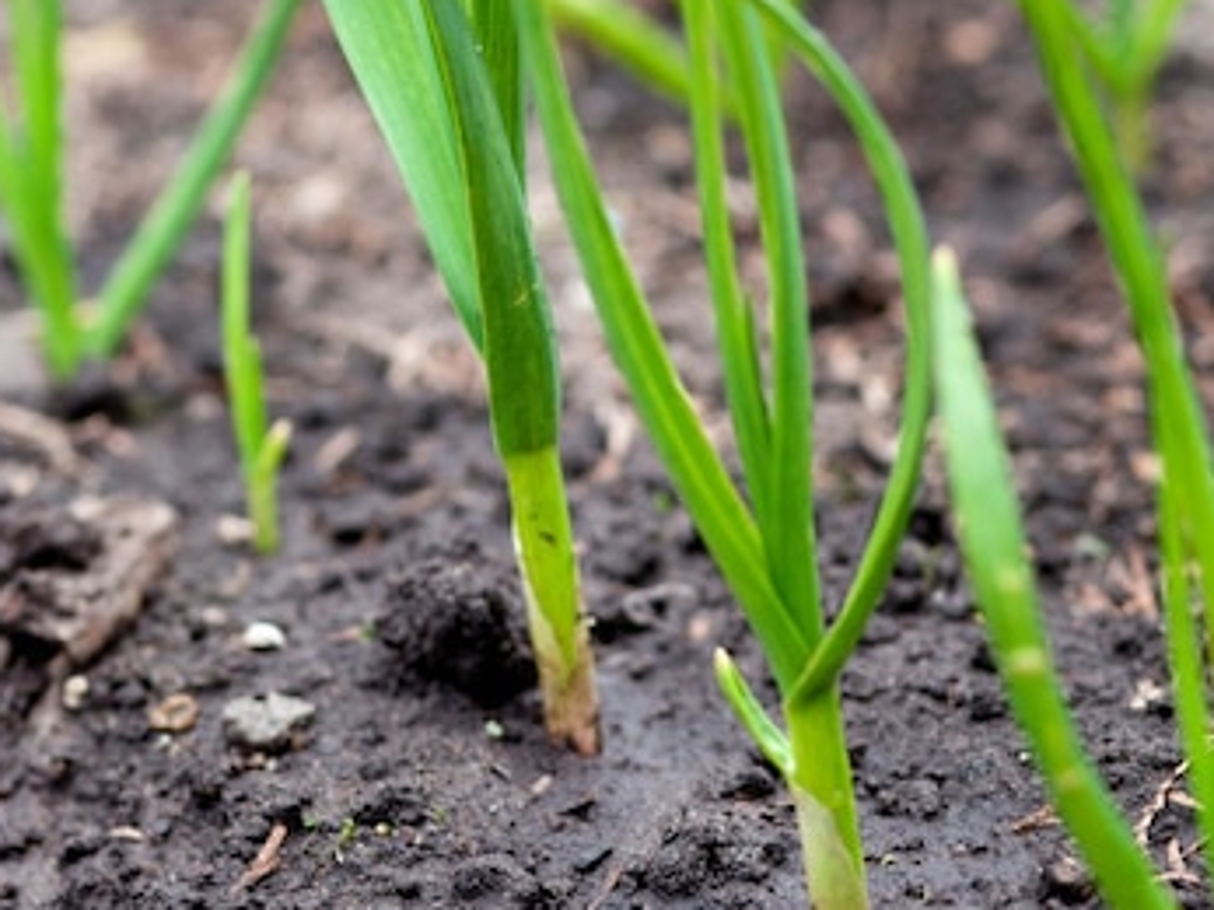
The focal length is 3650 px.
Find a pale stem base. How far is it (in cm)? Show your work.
Pixel: (554, 600)
Opposite edges: (530, 453), (579, 750)
Size in pixels = √((579 - 530)² + (750 - 453)²) = 301 px
Real size ≈ 3.6 cm
Distance = focal length × real size / size in pixels = 3650 × 3.6 / 301 = 43.7 cm
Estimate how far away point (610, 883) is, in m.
0.43
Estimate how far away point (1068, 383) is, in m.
0.53
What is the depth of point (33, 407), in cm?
54.4
